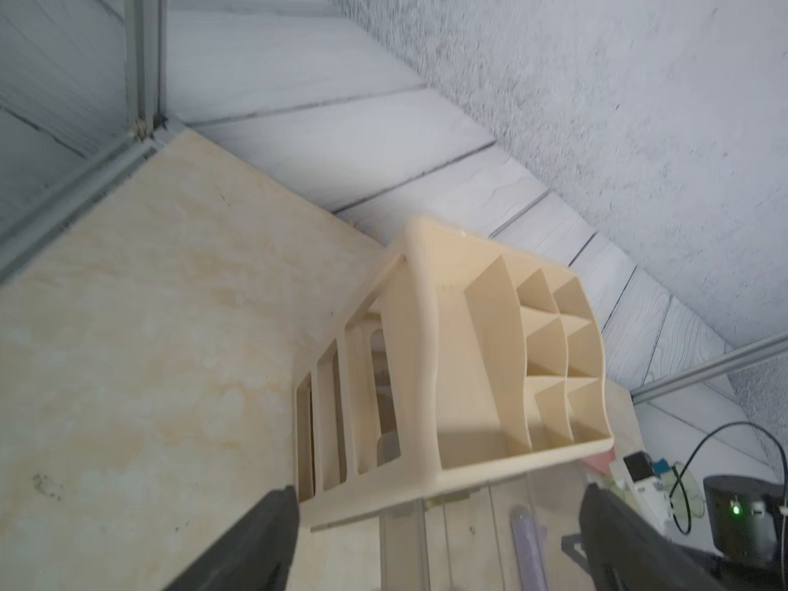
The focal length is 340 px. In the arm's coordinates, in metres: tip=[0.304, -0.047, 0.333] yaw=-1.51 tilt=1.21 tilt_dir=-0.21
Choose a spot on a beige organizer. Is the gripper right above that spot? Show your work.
Beige organizer: at (450, 394)
Spot straight below the gripper: (225, 559)
Offset right in the picture ≈ 0.083 m
Offset up in the picture ≈ 0.084 m
Picture right, in the arm's axes = (cos(yaw), sin(yaw)) = (cos(-1.51), sin(-1.51)) = (0.061, -0.998)
Picture up, in the arm's axes = (-sin(yaw), cos(yaw)) = (0.998, 0.061)
Move = offset right × picture right + offset up × picture up = 0.083 × (0.061, -0.998) + 0.084 × (0.998, 0.061) = (0.089, -0.078) m
New position = tip + move = (0.304, -0.047) + (0.089, -0.078) = (0.393, -0.125) m
Distance to move = √(0.089² + (-0.078)²) = 0.118 m
Lined up (within 0.02 m)? 0.118 ≥ 0.02, so no
